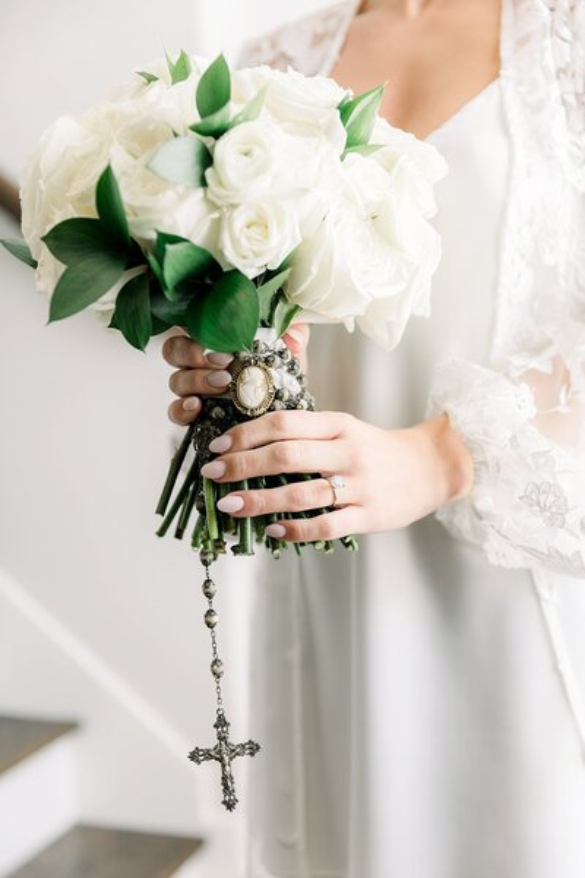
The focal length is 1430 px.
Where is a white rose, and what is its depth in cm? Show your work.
Pixel: (366, 258)
Endpoints: (363, 329), (375, 163)
Size in pixels = √((375 - 363)² + (329 - 163)²) = 166 px
Physical size ≈ 10.0 cm
Depth = focal length × physical size / size in pixels = 1430 × 10.0 / 166 = 86.1 cm
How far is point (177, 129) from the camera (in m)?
0.812
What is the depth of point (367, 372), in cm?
108.8
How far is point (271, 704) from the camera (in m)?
1.164
